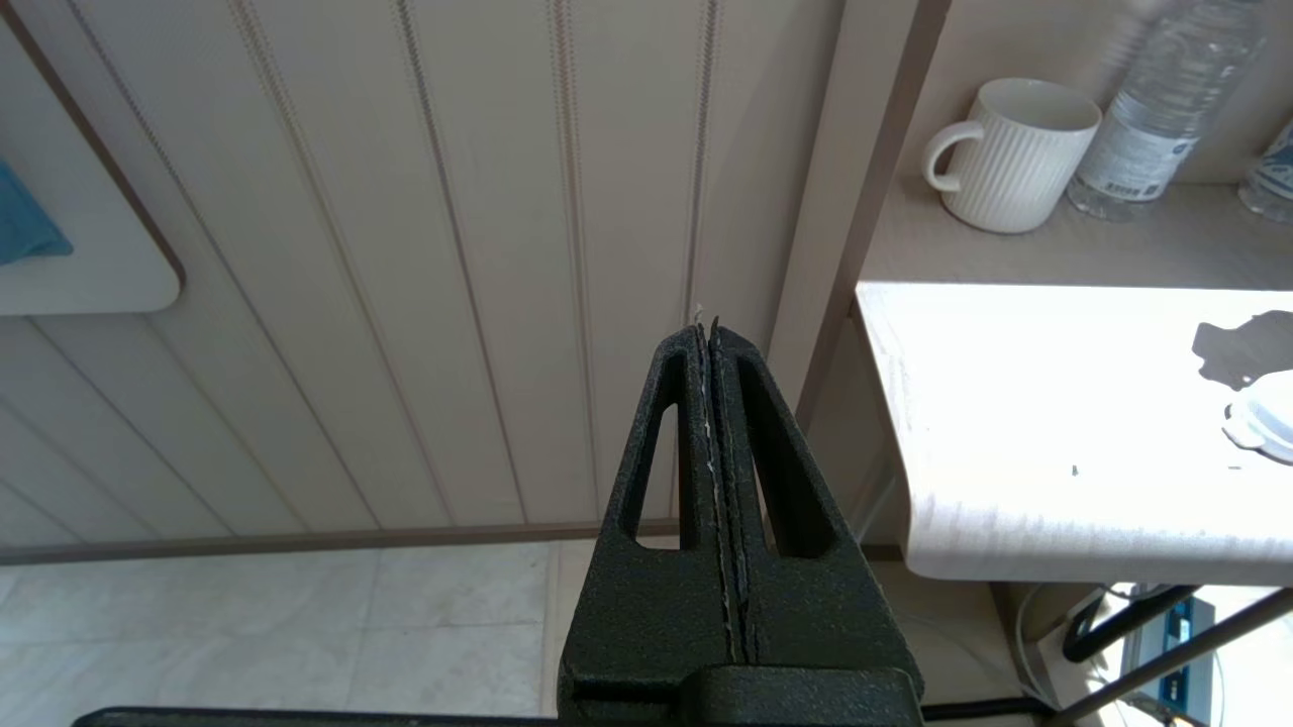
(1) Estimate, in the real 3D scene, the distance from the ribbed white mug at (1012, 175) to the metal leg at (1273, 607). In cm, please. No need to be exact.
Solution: 56 cm
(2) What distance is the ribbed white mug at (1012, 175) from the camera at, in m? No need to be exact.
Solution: 0.52 m
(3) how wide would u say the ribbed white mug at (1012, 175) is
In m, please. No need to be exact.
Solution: 0.10 m
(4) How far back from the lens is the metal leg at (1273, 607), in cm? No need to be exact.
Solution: 68 cm
